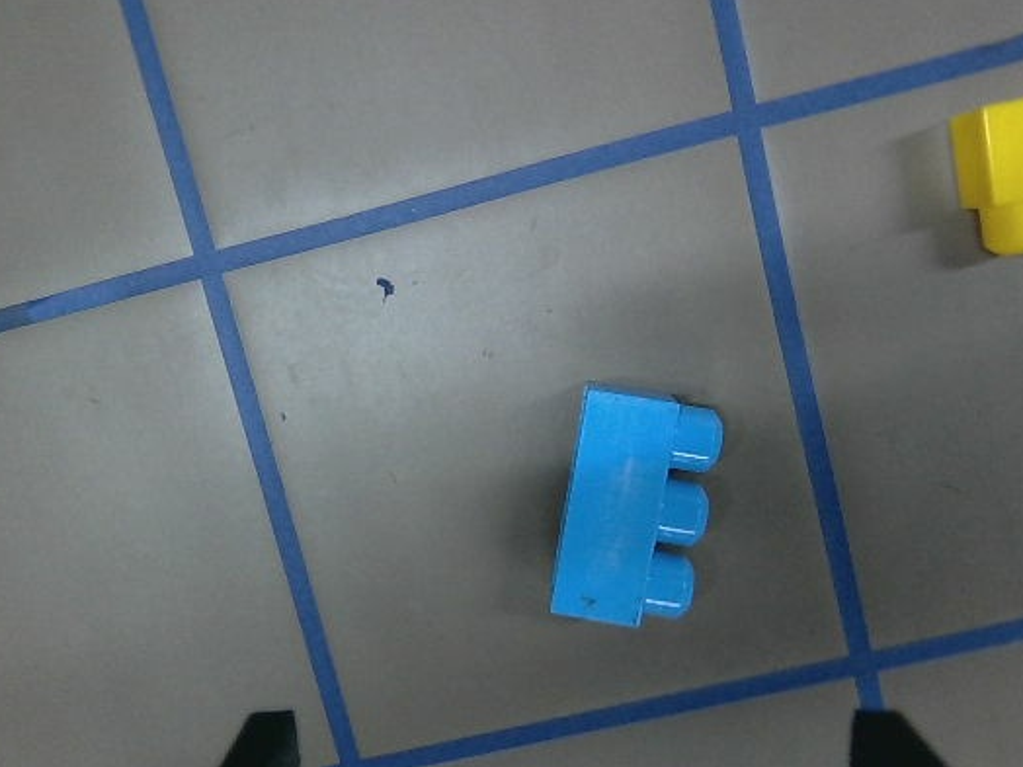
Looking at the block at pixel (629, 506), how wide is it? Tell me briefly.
Just about 5.8 centimetres.

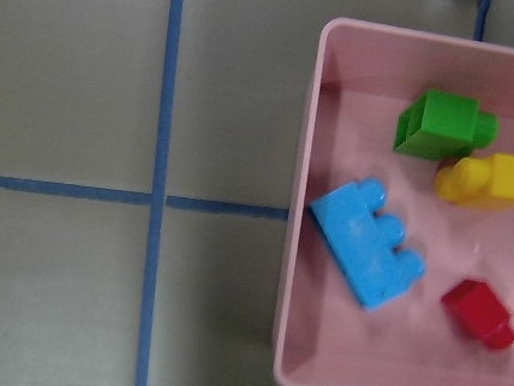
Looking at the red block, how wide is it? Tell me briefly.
Just about 3.3 centimetres.

